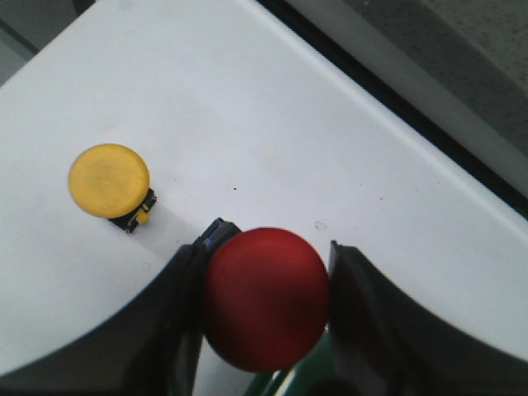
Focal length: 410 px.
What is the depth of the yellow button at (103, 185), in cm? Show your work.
True span ≈ 3.7 cm
Edge pixels: (81, 208), (136, 153)
Span in pixels = sqrt((136 - 81)^2 + (208 - 153)^2) = 78 px
Distance = focal length * true span / span in pixels = 410 * 3.7 / 78 = 19.4 cm
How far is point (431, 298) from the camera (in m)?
0.317
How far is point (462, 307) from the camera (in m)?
0.321
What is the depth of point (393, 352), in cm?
6.4
